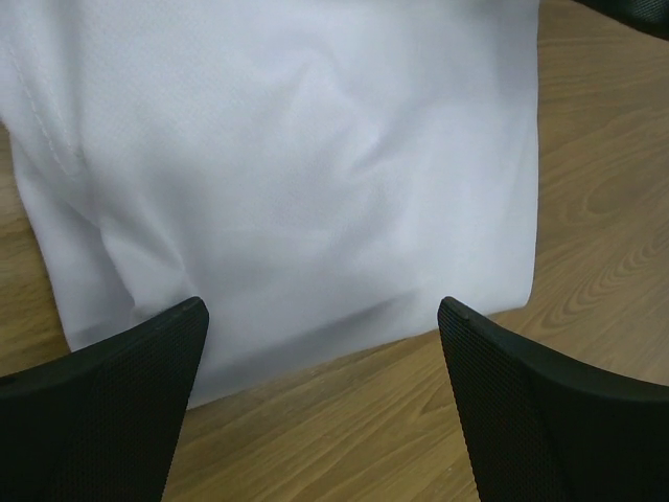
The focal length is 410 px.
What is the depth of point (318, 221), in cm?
15.6
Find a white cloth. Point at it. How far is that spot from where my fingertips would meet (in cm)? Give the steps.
Where the fingertips would meet: at (319, 307), depth ≈ 14.9 cm
White cloth: at (315, 166), depth ≈ 15.4 cm
Ahead = object depth - fingertip depth = 15.4 - 14.9 = 0.5 cm
Right of the fingertips ≈ -0.2 cm
Down from the fingertips ≈ -5.2 cm
Distance = √(ahead² + right² + down²) = √(0.5² + (-0.2)² + (-5.2)²) = 5.2 cm
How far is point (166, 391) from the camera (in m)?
0.115
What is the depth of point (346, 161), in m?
0.158
